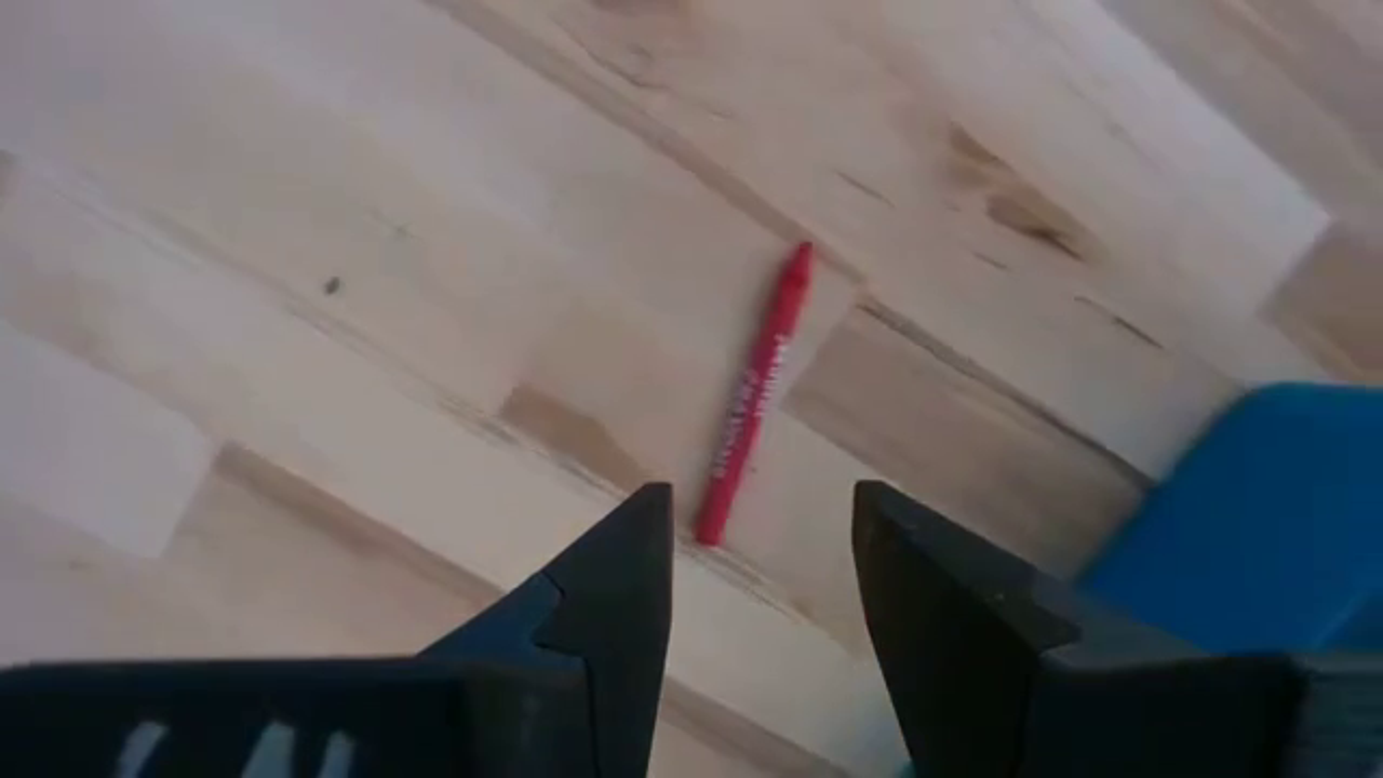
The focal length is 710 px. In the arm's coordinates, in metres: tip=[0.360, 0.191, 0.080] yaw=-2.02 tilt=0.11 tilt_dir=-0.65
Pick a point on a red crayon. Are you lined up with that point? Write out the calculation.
Red crayon: at (789, 294)
Going straight down, the gripper lands at: (735, 380)
Error right in the picture ≈ 0.014 m
Error up in the picture ≈ 0.023 m
Picture right, in the arm's axes = (cos(yaw), sin(yaw)) = (cos(-2.02), sin(-2.02)) = (-0.434, -0.901)
Picture up, in the arm's axes = (-sin(yaw), cos(yaw)) = (0.901, -0.434)
Move = error right × picture right + error up × picture up = 0.014 × (-0.434, -0.901) + 0.023 × (0.901, -0.434) = (0.015, -0.023) m
New position = tip + move = (0.360, 0.191) + (0.015, -0.023) = (0.375, 0.168) m
Distance to move = √(0.015² + (-0.023)²) = 0.027 m
Lined up (within 0.02 m)? 0.027 ≥ 0.02, so no
